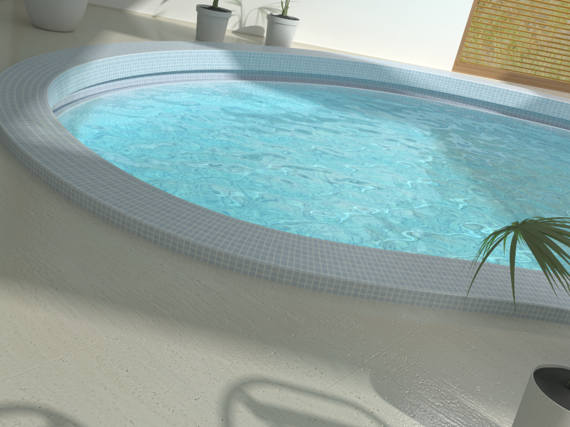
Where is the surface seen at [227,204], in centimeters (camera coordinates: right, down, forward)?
(-36, -6, 402)

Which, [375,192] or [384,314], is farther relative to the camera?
[375,192]

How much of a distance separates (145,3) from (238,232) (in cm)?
608

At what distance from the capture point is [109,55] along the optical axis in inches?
217

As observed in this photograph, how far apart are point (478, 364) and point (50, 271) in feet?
5.54

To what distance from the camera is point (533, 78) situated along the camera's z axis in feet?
30.1

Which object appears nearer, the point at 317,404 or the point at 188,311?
the point at 317,404

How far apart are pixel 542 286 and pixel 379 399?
130 centimetres

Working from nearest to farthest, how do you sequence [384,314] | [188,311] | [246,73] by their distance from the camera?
1. [188,311]
2. [384,314]
3. [246,73]

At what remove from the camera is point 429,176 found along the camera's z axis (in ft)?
17.6

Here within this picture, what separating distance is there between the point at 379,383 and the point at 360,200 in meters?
2.40

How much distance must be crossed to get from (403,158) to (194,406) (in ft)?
13.4

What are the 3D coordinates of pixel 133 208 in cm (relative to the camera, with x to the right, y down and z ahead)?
(-70, -3, 294)

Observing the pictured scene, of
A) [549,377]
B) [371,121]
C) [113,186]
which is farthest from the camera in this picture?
[371,121]

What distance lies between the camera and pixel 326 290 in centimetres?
276

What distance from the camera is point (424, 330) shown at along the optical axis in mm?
2662

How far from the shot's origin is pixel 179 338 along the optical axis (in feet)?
7.43

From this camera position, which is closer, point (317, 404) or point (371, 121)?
point (317, 404)

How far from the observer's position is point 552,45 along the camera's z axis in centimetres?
1512

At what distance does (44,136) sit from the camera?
3.50m

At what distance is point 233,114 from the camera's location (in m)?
5.86

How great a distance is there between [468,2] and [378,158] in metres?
4.04

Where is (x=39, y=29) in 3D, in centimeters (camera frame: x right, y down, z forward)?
(-241, -181, 624)
